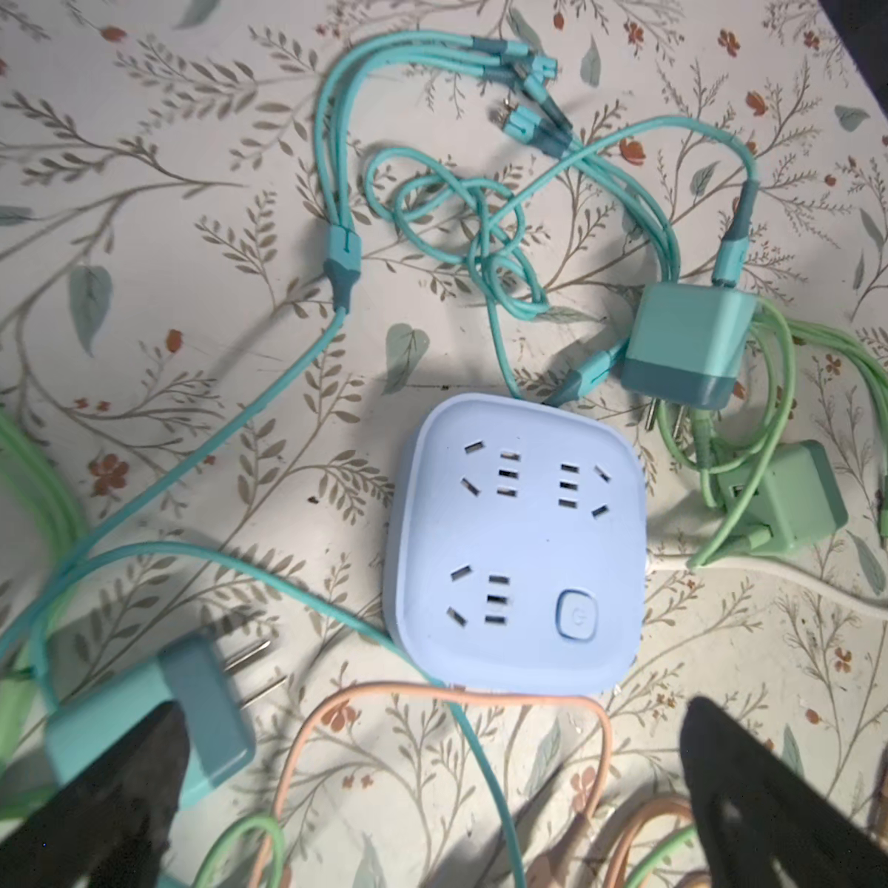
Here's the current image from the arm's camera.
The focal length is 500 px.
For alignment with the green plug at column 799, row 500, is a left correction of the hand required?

no

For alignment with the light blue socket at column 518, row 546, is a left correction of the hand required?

no

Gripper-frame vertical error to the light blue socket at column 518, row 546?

Go 24 millimetres down.

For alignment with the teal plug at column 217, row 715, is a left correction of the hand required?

yes

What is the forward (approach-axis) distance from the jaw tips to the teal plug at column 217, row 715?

39 millimetres from the fingertips.

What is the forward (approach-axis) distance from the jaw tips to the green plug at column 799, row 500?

124 millimetres from the fingertips.

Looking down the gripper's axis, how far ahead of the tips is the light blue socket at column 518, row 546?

Something like 83 millimetres.

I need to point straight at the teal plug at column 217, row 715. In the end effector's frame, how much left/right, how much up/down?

You'd move 64 millimetres left and 48 millimetres down.

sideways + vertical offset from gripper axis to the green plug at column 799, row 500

Move 166 millimetres right and 33 millimetres down.

